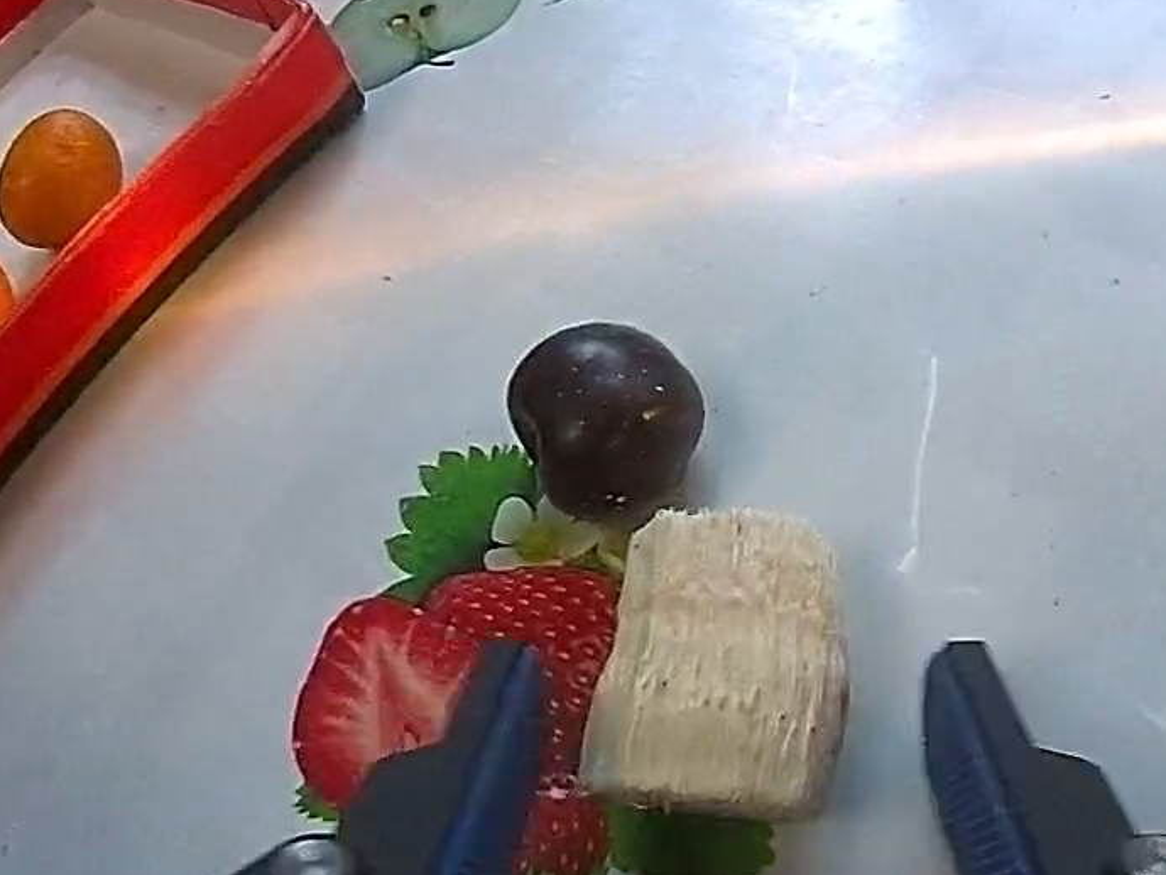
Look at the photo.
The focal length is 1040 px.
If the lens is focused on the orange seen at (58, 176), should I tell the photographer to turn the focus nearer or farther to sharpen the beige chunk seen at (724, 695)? nearer
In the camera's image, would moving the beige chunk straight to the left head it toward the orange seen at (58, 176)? yes
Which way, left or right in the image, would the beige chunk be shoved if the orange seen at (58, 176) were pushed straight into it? right
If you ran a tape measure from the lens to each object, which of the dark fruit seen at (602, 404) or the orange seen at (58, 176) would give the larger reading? the orange
